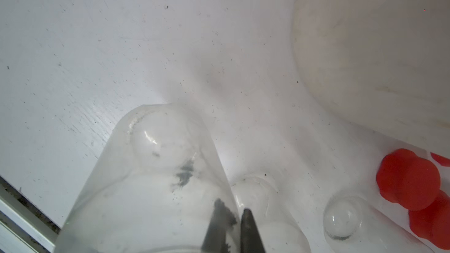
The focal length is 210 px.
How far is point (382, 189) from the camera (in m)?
0.28
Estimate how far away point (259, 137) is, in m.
0.25
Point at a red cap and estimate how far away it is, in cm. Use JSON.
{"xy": [407, 176], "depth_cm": 25.6}
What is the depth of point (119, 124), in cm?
22.4
